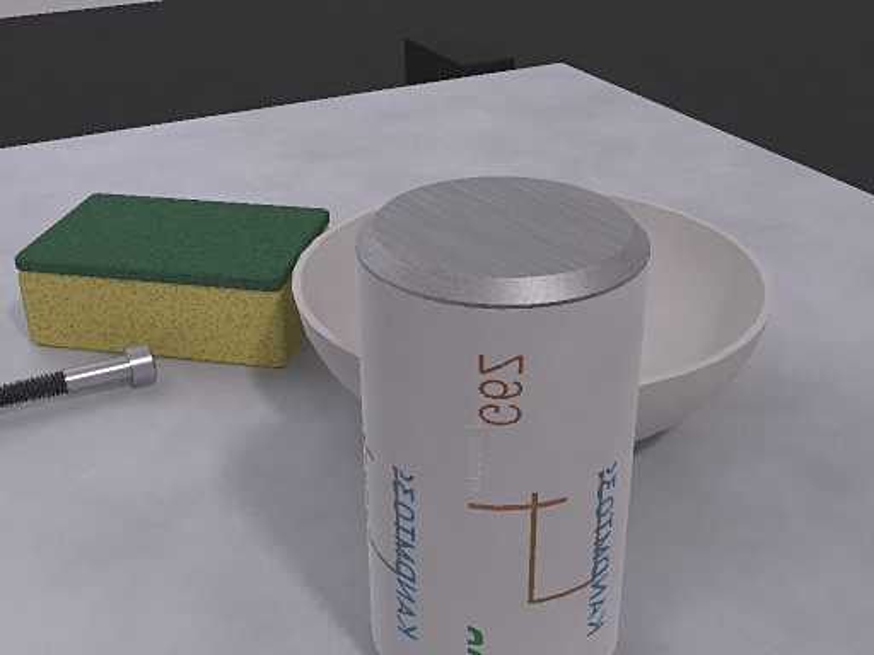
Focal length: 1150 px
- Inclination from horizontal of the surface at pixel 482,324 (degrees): 90
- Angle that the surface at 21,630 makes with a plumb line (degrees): 90
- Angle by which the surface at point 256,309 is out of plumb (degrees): 0
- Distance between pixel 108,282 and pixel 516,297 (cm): 25.2
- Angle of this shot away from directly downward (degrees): 62
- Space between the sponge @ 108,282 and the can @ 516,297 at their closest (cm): 13.0
